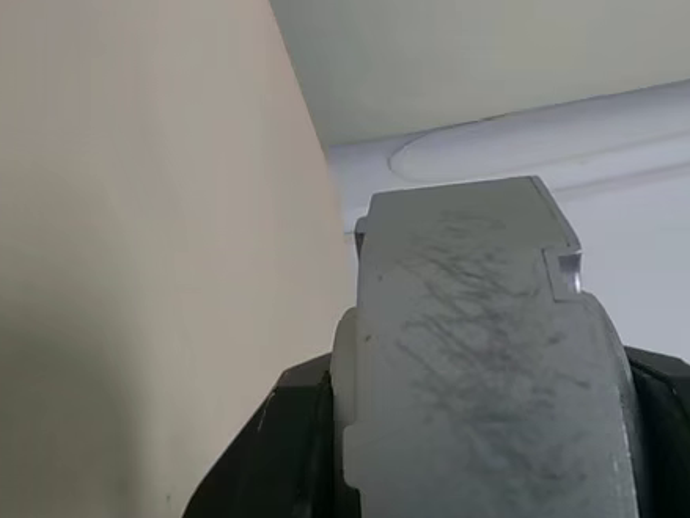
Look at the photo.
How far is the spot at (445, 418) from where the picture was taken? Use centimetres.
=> Approx. 6.6 centimetres.
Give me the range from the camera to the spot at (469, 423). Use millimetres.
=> Approx. 66 millimetres.
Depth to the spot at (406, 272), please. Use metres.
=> Approx. 0.081 metres.
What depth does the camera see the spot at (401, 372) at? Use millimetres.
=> Approx. 70 millimetres.
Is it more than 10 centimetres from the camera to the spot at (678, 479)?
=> No.
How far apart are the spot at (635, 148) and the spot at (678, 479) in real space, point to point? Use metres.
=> Approx. 0.876 metres.
